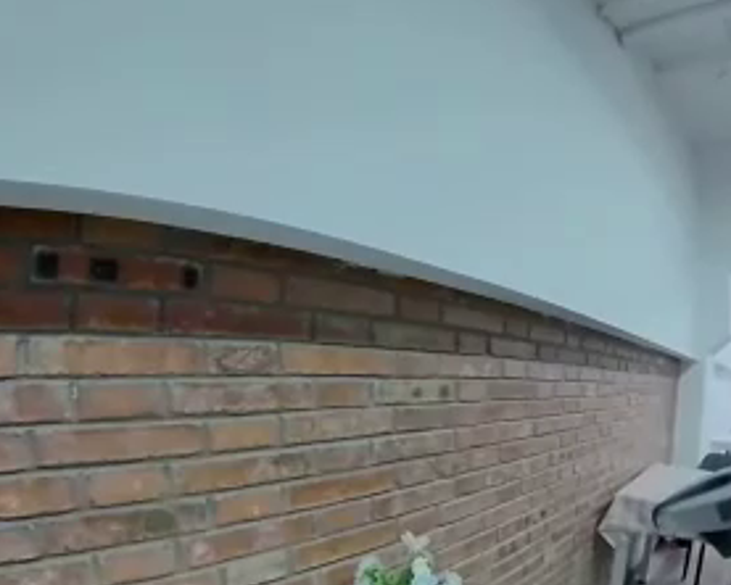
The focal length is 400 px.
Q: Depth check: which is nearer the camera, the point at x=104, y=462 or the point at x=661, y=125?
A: The point at x=104, y=462.
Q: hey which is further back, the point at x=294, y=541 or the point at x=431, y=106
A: The point at x=431, y=106.
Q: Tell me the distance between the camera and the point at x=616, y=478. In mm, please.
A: 1461 millimetres.
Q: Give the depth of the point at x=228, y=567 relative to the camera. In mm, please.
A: 525 millimetres.
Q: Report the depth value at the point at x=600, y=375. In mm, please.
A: 1393 millimetres.
